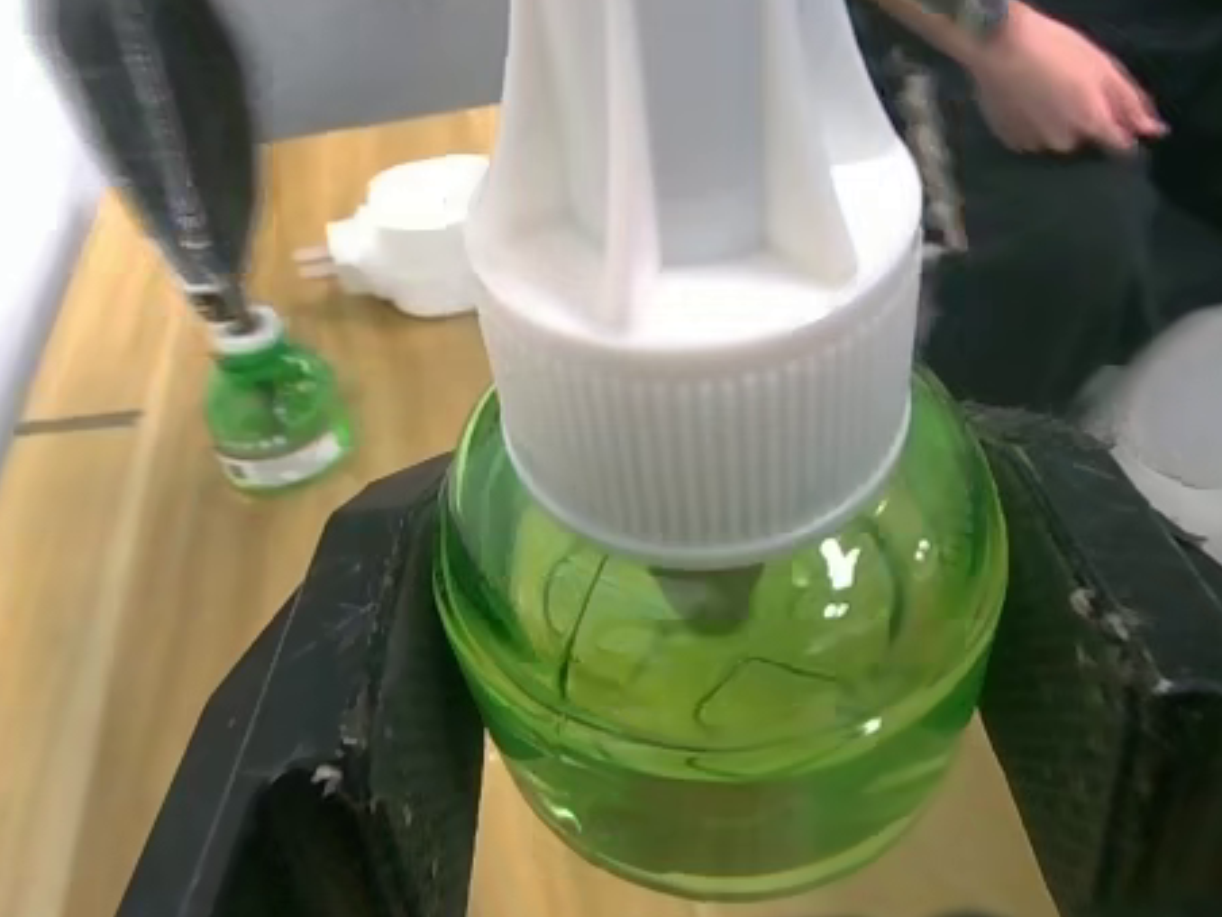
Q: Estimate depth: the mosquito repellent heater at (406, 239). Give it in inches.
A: Approx. 14.7 in
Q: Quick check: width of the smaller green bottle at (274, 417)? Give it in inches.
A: Approx. 1.5 in
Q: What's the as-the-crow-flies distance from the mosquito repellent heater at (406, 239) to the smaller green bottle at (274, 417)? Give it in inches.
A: Approx. 3.5 in
